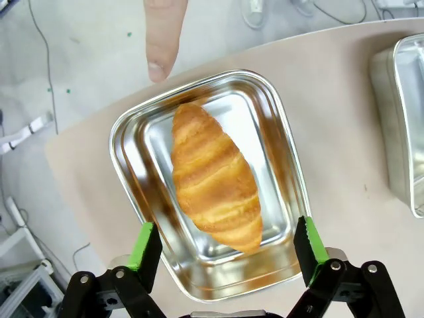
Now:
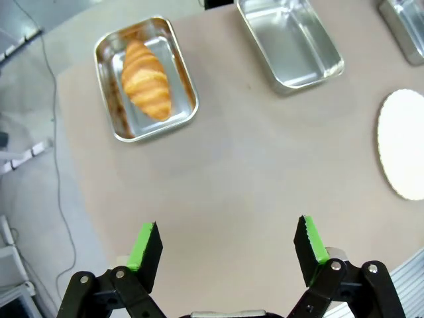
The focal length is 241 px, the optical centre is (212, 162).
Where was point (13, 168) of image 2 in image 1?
[12, 148]
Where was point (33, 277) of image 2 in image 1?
[49, 254]
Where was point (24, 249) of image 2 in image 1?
[36, 228]
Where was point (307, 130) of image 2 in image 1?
[404, 230]
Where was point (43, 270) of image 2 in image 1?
[58, 248]
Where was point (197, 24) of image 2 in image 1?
[304, 63]
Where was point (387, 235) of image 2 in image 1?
out of view
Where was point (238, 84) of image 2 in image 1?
[354, 183]
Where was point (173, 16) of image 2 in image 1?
out of view
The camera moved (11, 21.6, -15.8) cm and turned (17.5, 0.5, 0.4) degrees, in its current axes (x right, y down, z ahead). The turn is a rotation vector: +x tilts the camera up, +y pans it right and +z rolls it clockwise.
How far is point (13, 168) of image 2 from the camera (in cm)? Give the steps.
Same point in image 1: (12, 148)
Lens distortion: too large to triangulate
Estimated depth: about 123.8 cm
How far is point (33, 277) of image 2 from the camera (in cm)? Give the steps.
Same point in image 1: (49, 254)
Lens distortion: too large to triangulate
Estimated depth: about 121.7 cm
